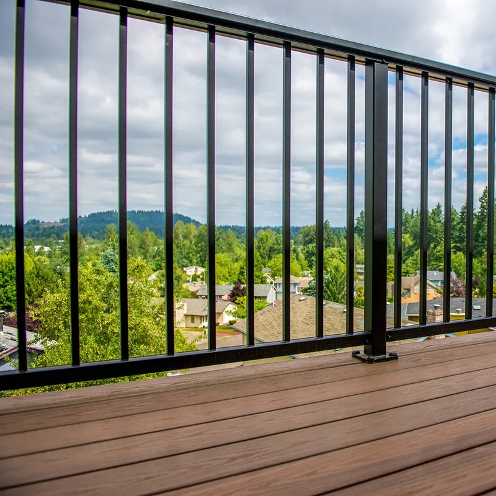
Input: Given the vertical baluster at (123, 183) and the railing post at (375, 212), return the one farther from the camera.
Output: the railing post
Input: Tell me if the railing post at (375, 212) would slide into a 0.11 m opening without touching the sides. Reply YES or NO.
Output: YES
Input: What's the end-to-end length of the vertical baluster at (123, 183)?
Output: about 855 mm
